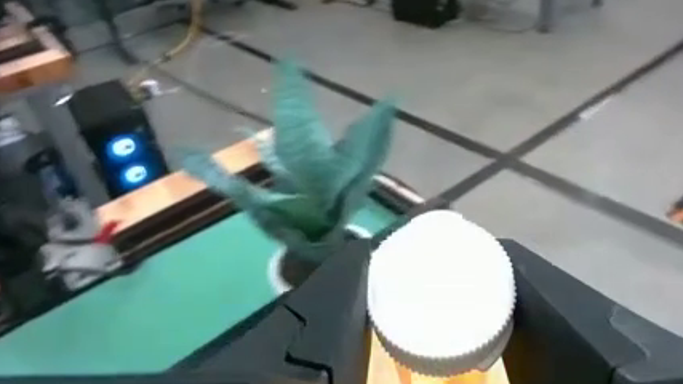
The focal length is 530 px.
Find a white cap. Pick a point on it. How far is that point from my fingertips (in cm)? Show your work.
Where the fingertips would meet: pixel (444, 270), depth: about 10.9 cm
White cap: pixel (442, 296), depth: about 8.6 cm
Forward = object depth - fingertip depth = 8.6 - 10.9 = -2.3 cm
Right of the fingertips: about -0.3 cm
Down from the fingertips: about 0.0 cm
Total distance = sqrt(forward^2 + right^2 + down^2) = sqrt((-2.3)^2 + (-0.3)^2 + 0.0^2) = 2.3 cm
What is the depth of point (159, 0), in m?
4.813
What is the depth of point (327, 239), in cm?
42.3
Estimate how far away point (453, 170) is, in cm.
221.2
